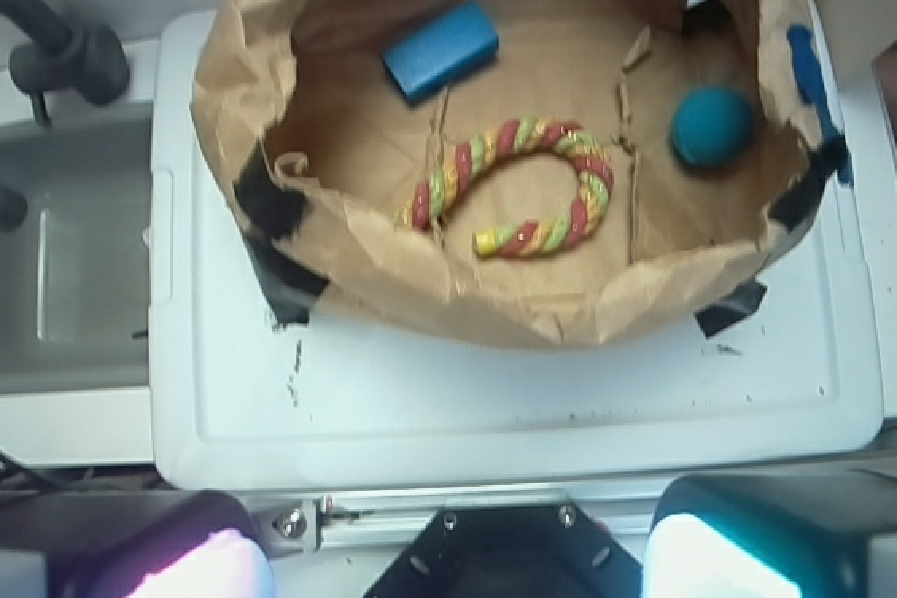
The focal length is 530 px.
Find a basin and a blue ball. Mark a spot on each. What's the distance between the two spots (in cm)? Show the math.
Basin: pixel (58, 252), depth ≈ 36.2 cm
Blue ball: pixel (713, 126), depth ≈ 25.9 cm
Difference in the image plane ≈ 41.6 cm
Depth difference = 36.2 - 25.9 = 10.3 cm
Straight-line distance = sqrt(difference in the image plane^2 + depth difference^2) = sqrt(41.6^2 + 10.3^2) = 42.9 cm
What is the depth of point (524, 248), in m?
0.273
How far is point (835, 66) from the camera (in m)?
0.287
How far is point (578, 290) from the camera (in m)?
0.278
